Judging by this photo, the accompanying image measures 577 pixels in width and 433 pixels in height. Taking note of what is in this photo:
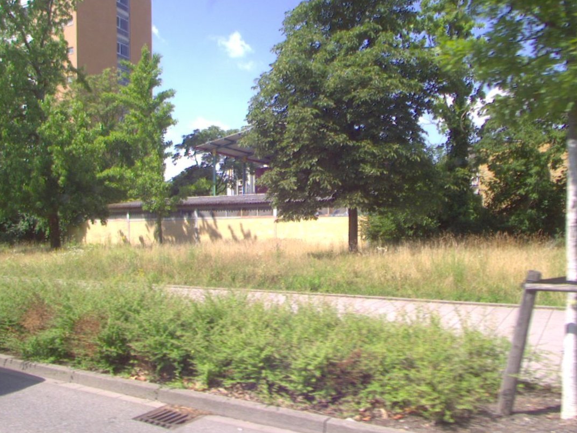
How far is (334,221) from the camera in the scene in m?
28.2

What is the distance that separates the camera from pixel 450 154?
851 inches

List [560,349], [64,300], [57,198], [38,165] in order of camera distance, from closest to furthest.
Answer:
[64,300]
[560,349]
[38,165]
[57,198]

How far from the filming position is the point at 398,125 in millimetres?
17182

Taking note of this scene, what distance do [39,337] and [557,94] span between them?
5844 millimetres

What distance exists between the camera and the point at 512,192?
876 inches

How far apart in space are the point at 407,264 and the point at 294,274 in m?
3.41

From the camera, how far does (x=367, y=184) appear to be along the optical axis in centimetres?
1720

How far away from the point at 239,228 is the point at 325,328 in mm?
25016

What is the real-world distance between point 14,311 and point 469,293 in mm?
8130

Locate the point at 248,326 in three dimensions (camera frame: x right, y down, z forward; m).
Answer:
(-0.41, 1.07, 5.34)

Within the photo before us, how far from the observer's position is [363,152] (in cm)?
1586

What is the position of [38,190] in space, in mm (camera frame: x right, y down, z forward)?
(-10837, -1091, 22445)

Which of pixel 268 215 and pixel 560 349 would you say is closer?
pixel 560 349

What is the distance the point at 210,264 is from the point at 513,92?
35.5 feet

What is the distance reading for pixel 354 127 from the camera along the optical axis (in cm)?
1832

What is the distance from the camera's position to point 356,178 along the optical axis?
631 inches

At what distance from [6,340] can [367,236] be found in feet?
67.8

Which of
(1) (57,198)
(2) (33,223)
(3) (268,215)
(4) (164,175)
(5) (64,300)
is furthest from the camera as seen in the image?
(2) (33,223)

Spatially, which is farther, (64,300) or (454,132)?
(454,132)

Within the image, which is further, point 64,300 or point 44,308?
point 44,308

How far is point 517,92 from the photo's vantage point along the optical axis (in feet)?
15.3

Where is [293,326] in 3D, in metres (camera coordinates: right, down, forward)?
(0.04, 1.03, 5.17)
